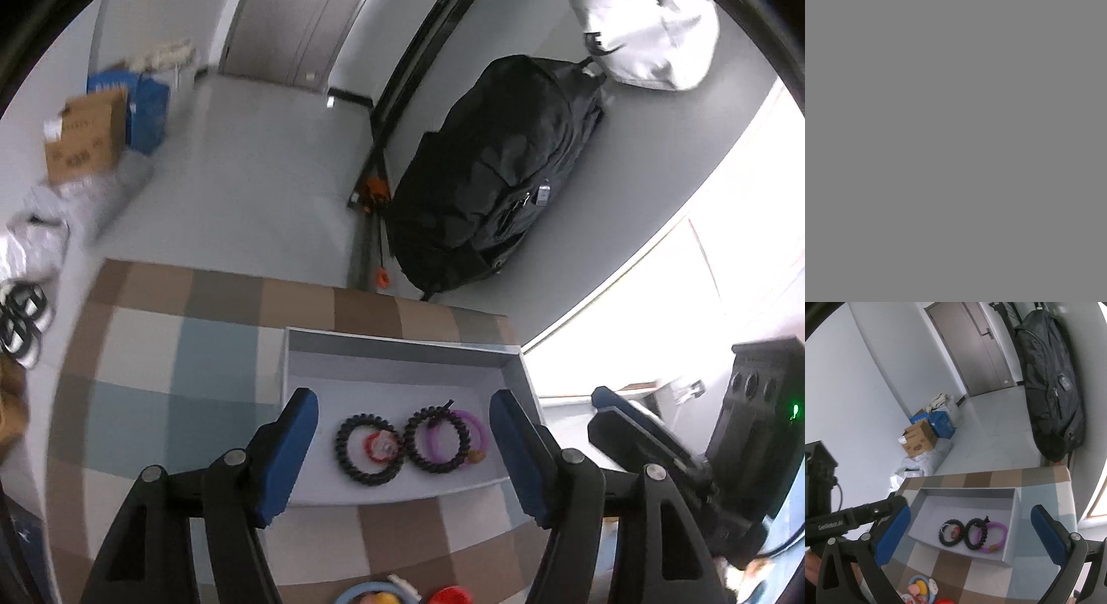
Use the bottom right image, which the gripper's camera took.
Would you say the grey open box at 1015,504 is behind the black backpack at 1049,378, depth-wise, from the camera's view?
Nope
Could you estimate how far the small red clip at 955,531 is from the camera (cm)? Just the number.
21.8
distance camera the spot at 933,550
(in cm) Just the number.
21.1
